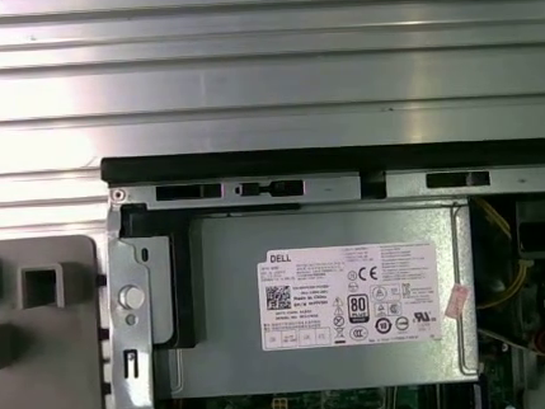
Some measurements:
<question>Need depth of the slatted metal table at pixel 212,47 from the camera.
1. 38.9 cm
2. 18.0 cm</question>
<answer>1</answer>
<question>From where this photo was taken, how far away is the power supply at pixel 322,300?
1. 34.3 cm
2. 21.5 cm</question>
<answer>2</answer>
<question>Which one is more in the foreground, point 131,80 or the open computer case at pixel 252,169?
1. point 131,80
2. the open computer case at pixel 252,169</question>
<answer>2</answer>
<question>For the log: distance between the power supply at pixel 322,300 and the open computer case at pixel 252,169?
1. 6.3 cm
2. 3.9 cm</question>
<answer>1</answer>
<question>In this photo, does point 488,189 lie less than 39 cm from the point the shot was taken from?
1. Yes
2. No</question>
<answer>1</answer>
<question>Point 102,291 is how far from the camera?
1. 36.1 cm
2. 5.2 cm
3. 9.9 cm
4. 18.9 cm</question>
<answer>1</answer>
